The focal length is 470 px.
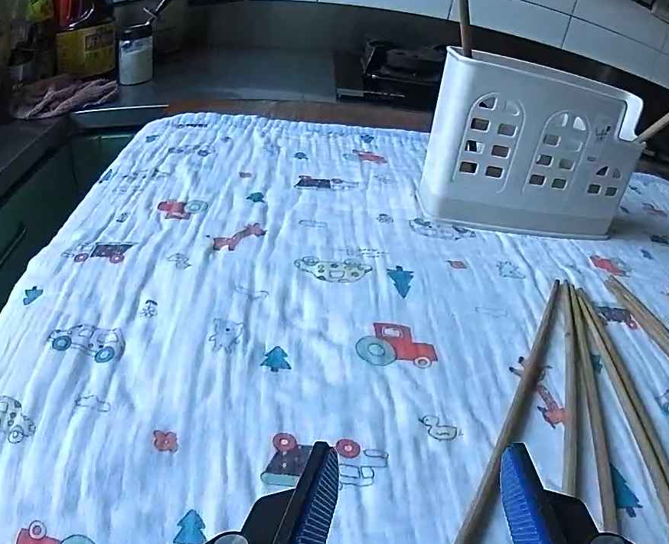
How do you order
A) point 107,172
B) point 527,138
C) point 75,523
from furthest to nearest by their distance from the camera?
point 107,172, point 527,138, point 75,523

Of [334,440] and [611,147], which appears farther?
[611,147]

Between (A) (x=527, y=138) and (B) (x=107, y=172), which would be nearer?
(A) (x=527, y=138)

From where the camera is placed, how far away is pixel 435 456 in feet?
0.685

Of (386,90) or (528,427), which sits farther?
(386,90)

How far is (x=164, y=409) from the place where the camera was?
220mm

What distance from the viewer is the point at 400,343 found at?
0.882 feet

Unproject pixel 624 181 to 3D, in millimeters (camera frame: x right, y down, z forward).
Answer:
(261, -93, 373)

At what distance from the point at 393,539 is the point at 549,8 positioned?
4.238 feet

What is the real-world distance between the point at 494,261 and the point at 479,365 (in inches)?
4.57

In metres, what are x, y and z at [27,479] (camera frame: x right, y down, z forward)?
(-0.152, 0.089, 0.174)

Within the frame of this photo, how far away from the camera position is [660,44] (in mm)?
1036

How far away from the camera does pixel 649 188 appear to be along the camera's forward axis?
0.571m

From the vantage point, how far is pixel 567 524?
0.242 ft

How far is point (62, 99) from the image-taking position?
63.6 centimetres

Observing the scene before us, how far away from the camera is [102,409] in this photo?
0.215m

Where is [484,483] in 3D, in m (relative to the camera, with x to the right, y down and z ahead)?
(0.066, 0.096, 0.192)

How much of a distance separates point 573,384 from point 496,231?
0.599 ft

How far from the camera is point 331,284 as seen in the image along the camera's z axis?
0.309 meters

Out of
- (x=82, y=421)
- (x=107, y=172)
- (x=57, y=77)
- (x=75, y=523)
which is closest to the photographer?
(x=75, y=523)

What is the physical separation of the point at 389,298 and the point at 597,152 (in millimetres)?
227

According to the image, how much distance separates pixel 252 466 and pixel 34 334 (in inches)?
6.60

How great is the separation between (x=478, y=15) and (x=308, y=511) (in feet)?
4.106
